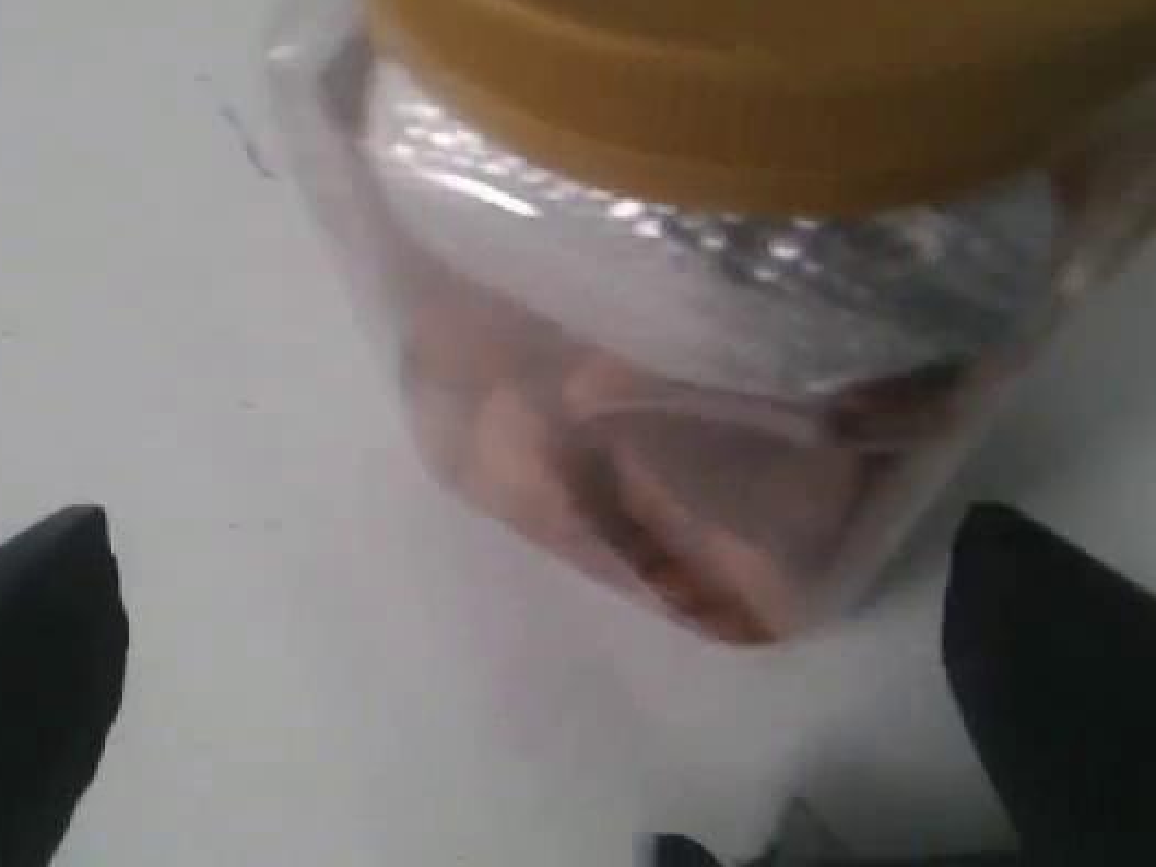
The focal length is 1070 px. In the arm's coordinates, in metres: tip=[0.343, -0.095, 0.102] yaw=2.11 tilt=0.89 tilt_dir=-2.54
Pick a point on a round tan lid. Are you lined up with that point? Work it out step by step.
Round tan lid: pixel (748, 16)
Where the gripper would land if it went straight down: (569, 717)
Gap right in the image ≈ 0.018 m
Gap up in the image ≈ 0.021 m
Image right, in the arm's axes = (cos(yaw), sin(yaw)) = (cos(2.11), sin(2.11)) = (-0.513, 0.858)
Image up, in the arm's axes = (-sin(yaw), cos(yaw)) = (-0.858, -0.513)
Move = gap right × image right + gap up × image up = 0.018 × (-0.513, 0.858) + 0.021 × (-0.858, -0.513) = (-0.027, 0.005) m
New position = tip + move = (0.343, -0.095) + (-0.027, 0.005) = (0.316, -0.090) m
Length of the move = √((-0.027)² + 0.005²) = 0.027 m
Lined up (within 0.02 m)? 0.027 ≥ 0.02, so no
